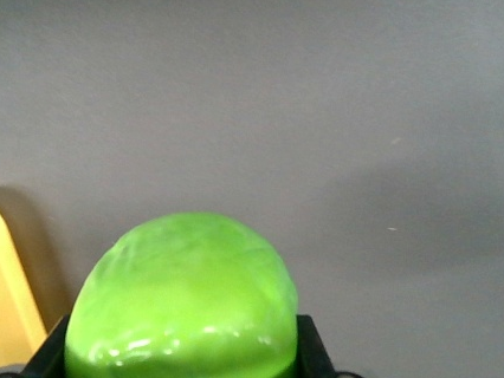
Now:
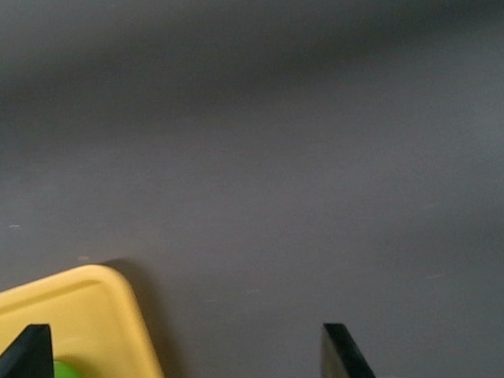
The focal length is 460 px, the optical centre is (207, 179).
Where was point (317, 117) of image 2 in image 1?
[260, 16]
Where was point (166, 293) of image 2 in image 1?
[56, 233]
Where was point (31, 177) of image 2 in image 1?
out of view
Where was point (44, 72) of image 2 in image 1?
out of view
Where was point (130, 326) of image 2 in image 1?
[5, 272]
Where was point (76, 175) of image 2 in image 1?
out of view
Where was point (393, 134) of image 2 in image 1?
[357, 46]
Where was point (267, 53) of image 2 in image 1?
out of view
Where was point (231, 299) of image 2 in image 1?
hidden
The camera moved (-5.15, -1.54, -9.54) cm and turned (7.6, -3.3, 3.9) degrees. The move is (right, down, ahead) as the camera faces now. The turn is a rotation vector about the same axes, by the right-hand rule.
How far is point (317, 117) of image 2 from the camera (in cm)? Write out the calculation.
Match in image 1: (260, 16)
Lens distortion: small
Corrected for the turn = (260, 16) rotated by (-7.6, 3.3, -3.9) degrees = (276, 77)
Shift in x = 276 − 317 = -41 px
Pixels from centre = 276 − 207 = 69 px
Depth = (focal length × move right − pixels from centre × move ahead) ÷ shift = (460 × (-5.15) − 69 × (-9.54)) ÷ (-41) = (-2369 − (-658.26)) ÷ (-41) = -1710.74 ÷ (-41) = 41.7 cm
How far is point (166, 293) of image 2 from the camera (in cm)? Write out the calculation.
Match in image 1: (56, 233)
Lens distortion: small
Corrected for the turn = (56, 233) rotated by (-7.6, 3.3, -3.9) degrees = (87, 304)
Shift in x = 87 − 166 = -79 px
Pixels from centre = 87 − 207 = -120 px
Depth = (focal length × move right − pixels from centre × move ahead) ÷ shift = (460 × (-5.15) − (-120) × (-9.54)) ÷ (-79) = (-2369 − 1144.8) ÷ (-79) = -3513.8 ÷ (-79) = 44.5 cm
